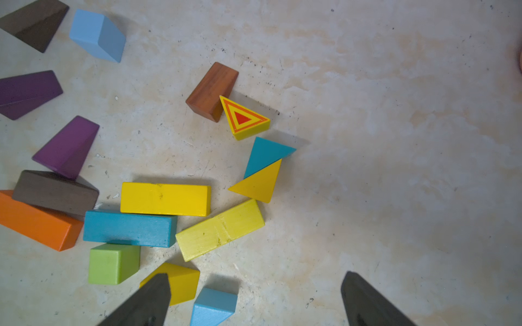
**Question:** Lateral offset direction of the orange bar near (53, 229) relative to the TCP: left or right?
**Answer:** My answer: left.

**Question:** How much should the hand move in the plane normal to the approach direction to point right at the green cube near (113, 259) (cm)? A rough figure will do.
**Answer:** In the gripper's frame, pointing the fingers straight at the green cube near (113, 259) calls for a shift of 14 centimeters to the left and 6 centimeters down.

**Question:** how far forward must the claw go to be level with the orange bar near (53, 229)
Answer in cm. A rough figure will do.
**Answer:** 8 centimeters ahead.

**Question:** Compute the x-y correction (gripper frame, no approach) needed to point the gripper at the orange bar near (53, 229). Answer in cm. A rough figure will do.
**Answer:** Shift 21 centimeters to the left and 4 centimeters down.

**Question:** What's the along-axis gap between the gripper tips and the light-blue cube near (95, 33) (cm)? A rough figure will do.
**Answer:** About 15 centimeters.

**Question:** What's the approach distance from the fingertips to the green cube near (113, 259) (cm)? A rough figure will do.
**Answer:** Looks like 6 centimeters.

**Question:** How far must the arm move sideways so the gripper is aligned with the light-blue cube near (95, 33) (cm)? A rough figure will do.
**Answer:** Something like 16 centimeters to the left.

